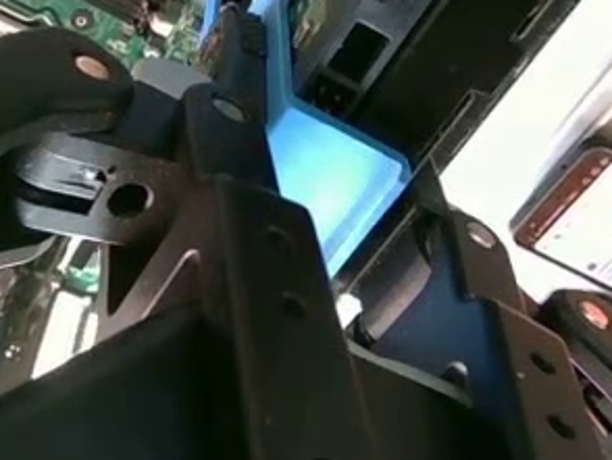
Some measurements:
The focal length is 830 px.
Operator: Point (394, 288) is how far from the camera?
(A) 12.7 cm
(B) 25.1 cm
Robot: A
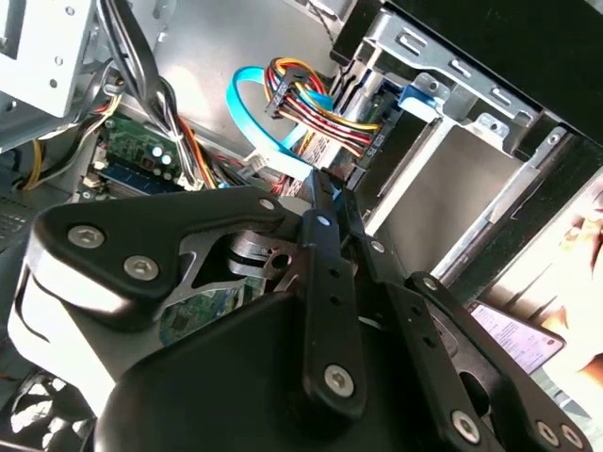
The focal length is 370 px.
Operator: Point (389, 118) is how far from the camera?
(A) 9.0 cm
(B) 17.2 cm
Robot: B
